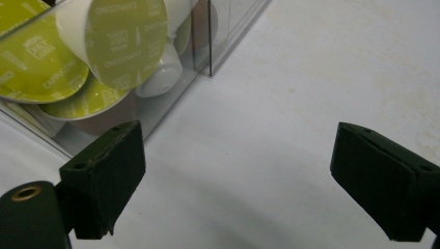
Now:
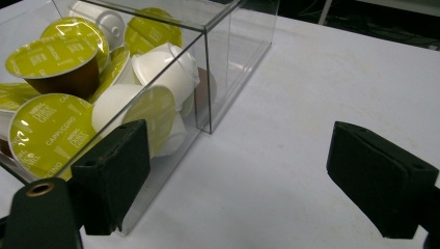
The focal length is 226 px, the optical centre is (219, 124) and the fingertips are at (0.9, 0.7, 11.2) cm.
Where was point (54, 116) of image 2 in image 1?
[1, 11]
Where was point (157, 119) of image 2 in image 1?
[143, 30]
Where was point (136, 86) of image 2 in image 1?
out of view
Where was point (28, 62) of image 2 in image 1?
out of view
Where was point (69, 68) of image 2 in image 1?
out of view
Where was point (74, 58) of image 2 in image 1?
out of view
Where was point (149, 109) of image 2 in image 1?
[132, 8]
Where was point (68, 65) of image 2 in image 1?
out of view
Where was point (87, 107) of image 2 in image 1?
[46, 8]
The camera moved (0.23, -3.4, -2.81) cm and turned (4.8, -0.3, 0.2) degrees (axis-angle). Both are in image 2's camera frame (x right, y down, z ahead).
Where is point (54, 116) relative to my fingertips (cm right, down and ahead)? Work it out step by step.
Same point in image 1: (1, 11)
Lens distortion: small
With the camera's turn undone = (1, 11) rotated by (-4.8, 0.3, -0.2) degrees = (11, 35)
Shift in y = 35 − 116 = -81 px
Pixels from centre = 35 − 124 = -89 px
Depth = (focal length × move down − pixels from centre × move ahead) / shift = (226 × (-3.4) − (-89) × (-2.81)) / (-81) = (-768.4 − 250.09) / (-81) = -1018.49 / (-81) = 12.6 cm
Right of the camera = (x − centre x) × depth / focal length = (54 − 219) × 12.6 / 226 = -9.2 cm
Down from the camera = (y − centre y) × depth / focal length = (116 − 124) × 12.6 / 226 = -0.4 cm
From the fingertips = (right, down, depth) − fingertips = (-9.2, -0.4, 12.6) − (0.9, 0.7, 11.2) = (-10.1, -1.1, 1.4) cm
Would closing now pinch that exact spot? no
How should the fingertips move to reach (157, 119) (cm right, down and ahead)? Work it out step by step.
Same point in image 1: (143, 30)
Lens distortion: small
With the camera's turn undone = (143, 30) rotated by (-4.8, 0.3, -0.2) degrees = (146, 52)
Shift in y = 52 − 119 = -67 px
Pixels from centre = 52 − 124 = -72 px
Depth = (focal length × move down − pixels from centre × move ahead) / shift = (226 × (-3.4) − (-72) × (-2.81)) / (-67) = (-768.4 − 202.32) / (-67) = -970.72 / (-67) = 14.5 cm
Right of the camera = (x − centre x) × depth / focal length = (157 − 219) × 14.5 / 226 = -4.0 cm
Down from the camera = (y − centre y) × depth / focal length = (119 − 124) × 14.5 / 226 = -0.3 cm
From the fingertips = (right, down, depth) − fingertips = (-4.0, -0.3, 14.5) − (0.9, 0.7, 11.2) = (-4.9, -1.0, 3.3) cm
Would closing now pinch that exact spot? no
